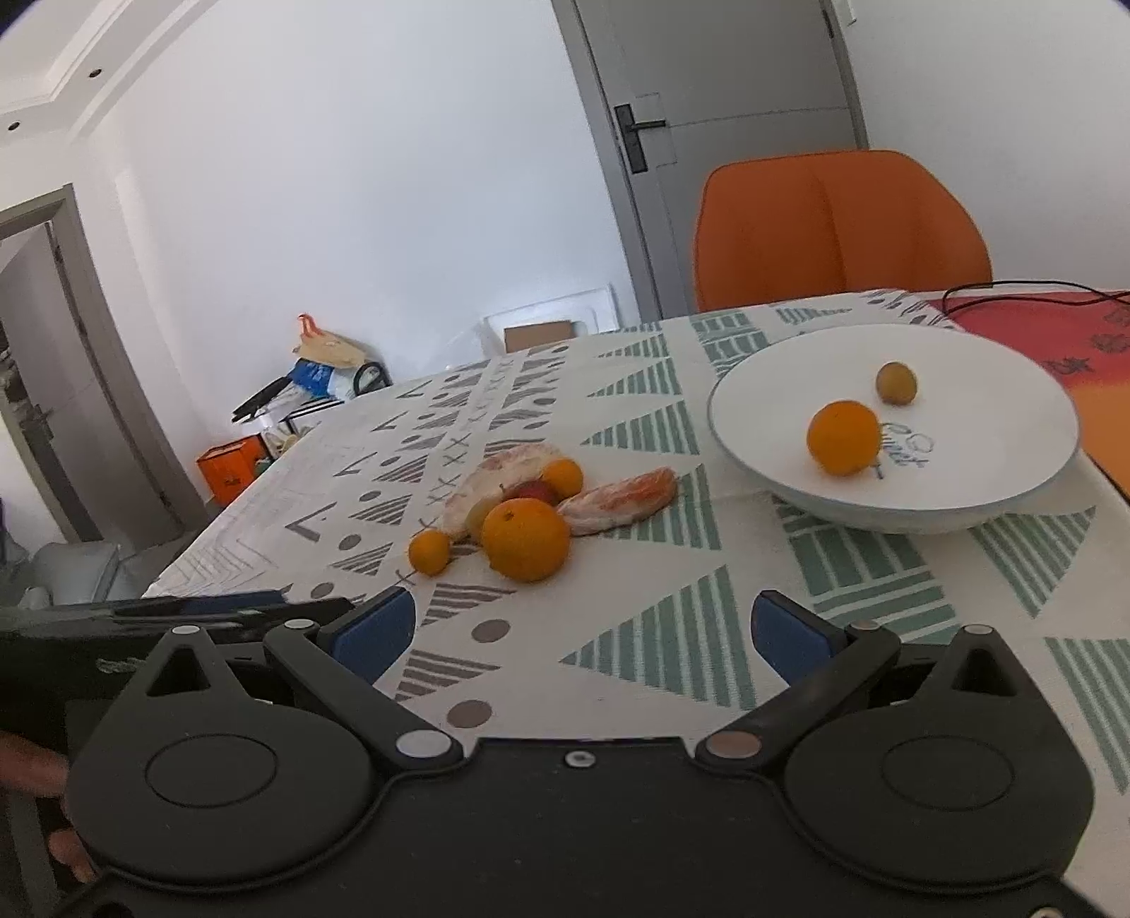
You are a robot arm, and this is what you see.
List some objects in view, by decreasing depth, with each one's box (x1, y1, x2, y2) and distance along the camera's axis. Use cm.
- orange box: [197, 436, 267, 507]; 215.2 cm
- brown cardboard box: [504, 321, 575, 353]; 178.9 cm
- gray door: [576, 0, 858, 317]; 130.4 cm
- orange chair: [694, 151, 992, 311]; 68.4 cm
- orange fruit: [541, 458, 583, 500]; 29.8 cm
- red fruit: [504, 479, 560, 506]; 28.8 cm
- small brown fruit: [465, 491, 502, 544]; 28.5 cm
- small brown fruit: [876, 362, 917, 406]; 27.6 cm
- orange fruit: [408, 529, 451, 576]; 27.2 cm
- orange fruit: [482, 498, 570, 583]; 24.0 cm
- orange fruit: [807, 400, 881, 477]; 23.7 cm
- white plate: [708, 324, 1080, 533]; 22.9 cm

